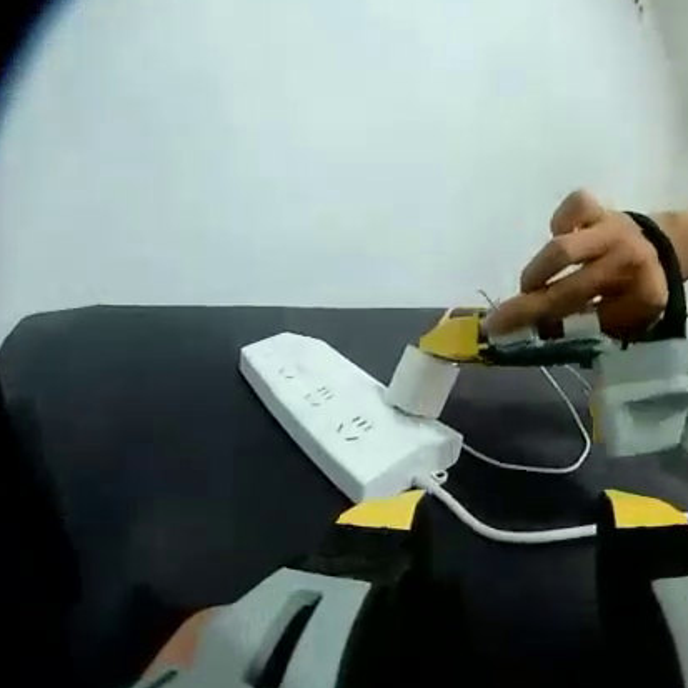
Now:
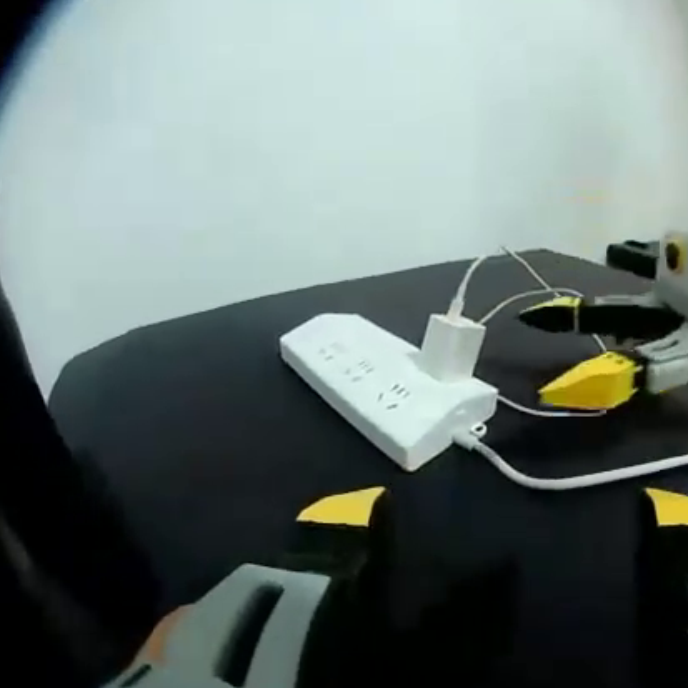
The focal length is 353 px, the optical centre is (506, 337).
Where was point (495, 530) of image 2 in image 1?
[453, 580]
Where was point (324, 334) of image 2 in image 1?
[286, 352]
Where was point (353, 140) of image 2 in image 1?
[347, 165]
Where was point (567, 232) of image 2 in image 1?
hidden
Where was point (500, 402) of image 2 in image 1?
[464, 450]
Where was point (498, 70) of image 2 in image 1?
[497, 121]
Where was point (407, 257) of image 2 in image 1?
[377, 294]
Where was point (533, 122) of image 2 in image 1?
[521, 178]
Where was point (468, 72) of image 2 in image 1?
[468, 118]
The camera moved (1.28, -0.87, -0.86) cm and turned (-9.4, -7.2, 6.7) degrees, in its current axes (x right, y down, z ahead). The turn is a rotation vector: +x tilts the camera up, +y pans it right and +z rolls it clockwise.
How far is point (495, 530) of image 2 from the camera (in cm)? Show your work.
Match in image 1: (453, 580)
Lens distortion: too large to triangulate
Depth ~ 18.8 cm
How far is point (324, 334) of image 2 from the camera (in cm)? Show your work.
Match in image 1: (286, 352)
Lens distortion: too large to triangulate
Depth ~ 30.8 cm
